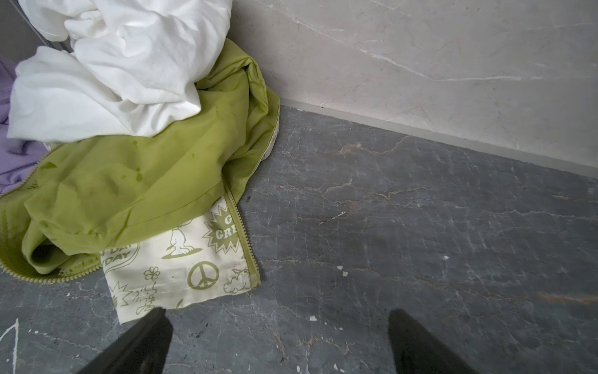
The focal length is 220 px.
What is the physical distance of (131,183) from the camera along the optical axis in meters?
0.193

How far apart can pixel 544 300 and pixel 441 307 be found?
9.5 cm

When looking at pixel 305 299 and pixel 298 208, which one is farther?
pixel 298 208

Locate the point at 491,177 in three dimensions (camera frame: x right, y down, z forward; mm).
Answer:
(236, -11, 299)

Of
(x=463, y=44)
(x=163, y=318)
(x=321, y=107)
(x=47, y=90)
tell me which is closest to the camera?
(x=163, y=318)

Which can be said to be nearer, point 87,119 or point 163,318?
point 163,318

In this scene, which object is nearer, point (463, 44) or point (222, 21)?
point (222, 21)

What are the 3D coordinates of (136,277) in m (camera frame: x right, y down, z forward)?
(-0.153, 0.080, 0.197)

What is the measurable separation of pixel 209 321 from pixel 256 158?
0.173 meters

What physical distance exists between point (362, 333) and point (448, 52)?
302 millimetres

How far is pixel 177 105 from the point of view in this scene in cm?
21.6

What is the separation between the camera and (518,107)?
300 millimetres

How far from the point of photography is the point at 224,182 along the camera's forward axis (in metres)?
0.263

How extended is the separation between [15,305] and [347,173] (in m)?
0.378

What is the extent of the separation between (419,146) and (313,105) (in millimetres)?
165

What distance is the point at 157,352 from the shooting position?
7.5 centimetres

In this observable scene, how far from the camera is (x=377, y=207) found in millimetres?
270

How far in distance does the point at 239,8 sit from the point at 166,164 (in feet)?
0.761

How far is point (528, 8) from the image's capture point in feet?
0.770

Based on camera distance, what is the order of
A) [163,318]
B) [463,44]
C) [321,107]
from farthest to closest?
[321,107] → [463,44] → [163,318]

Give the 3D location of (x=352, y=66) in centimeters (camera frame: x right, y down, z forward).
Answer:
(7.2, -15.6, 31.9)

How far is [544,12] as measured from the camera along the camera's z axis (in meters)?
0.234

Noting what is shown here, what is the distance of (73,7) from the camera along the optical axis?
0.610ft
